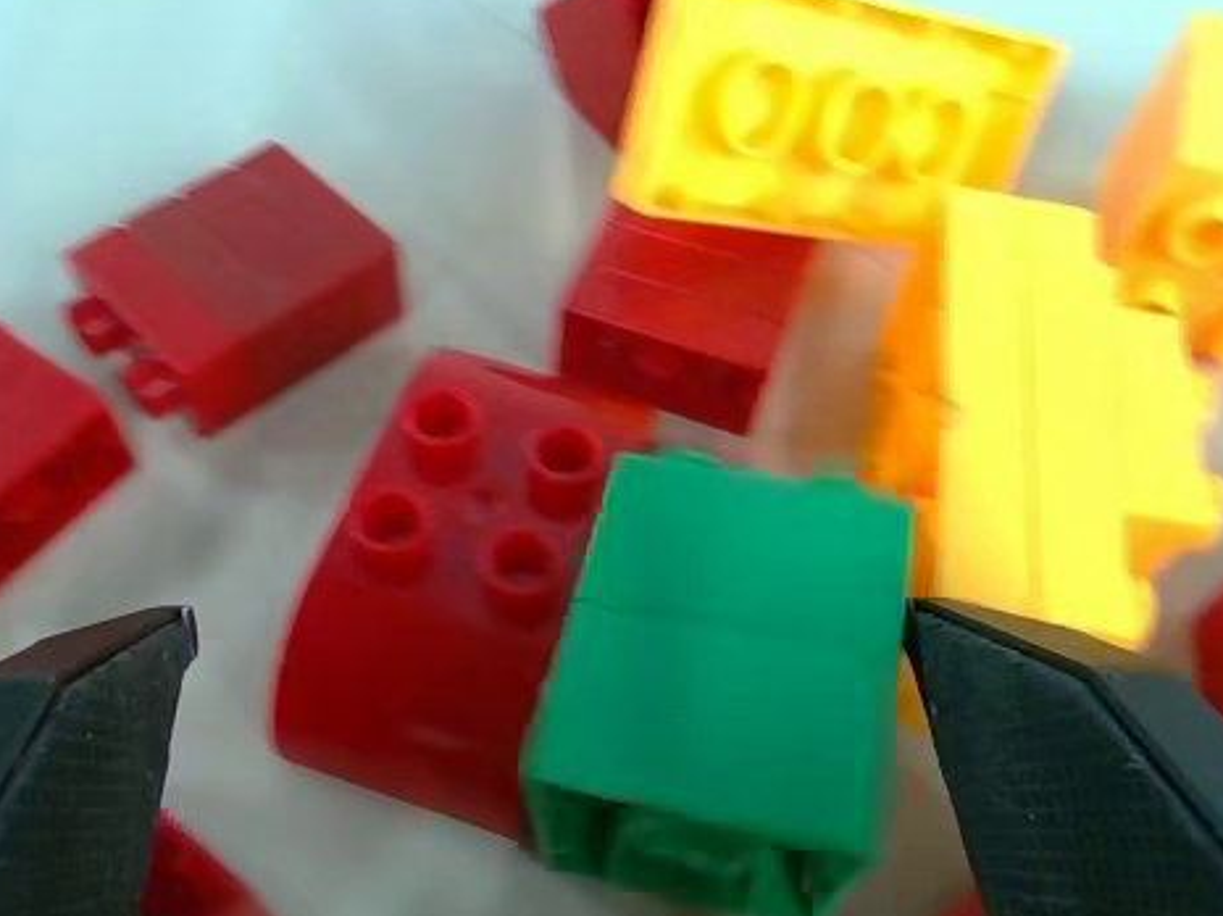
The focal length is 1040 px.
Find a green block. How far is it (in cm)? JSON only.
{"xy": [727, 690], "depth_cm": 9.4}
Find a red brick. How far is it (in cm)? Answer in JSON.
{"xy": [443, 583], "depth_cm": 11.1}
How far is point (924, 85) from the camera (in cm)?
12.9
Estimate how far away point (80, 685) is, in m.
0.076
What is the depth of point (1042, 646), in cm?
8.1
